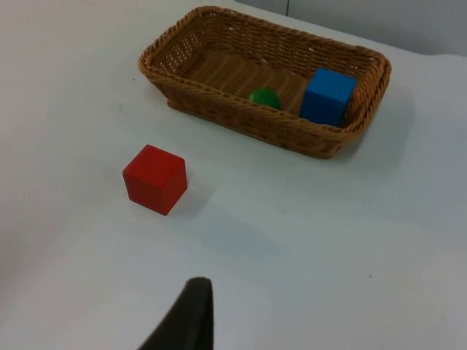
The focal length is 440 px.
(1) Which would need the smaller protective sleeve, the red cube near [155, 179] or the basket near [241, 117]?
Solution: The red cube.
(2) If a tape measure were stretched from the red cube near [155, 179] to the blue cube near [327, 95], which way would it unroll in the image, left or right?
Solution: Right.
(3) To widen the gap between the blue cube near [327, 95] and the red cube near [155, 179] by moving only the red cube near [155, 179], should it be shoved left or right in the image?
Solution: Left.
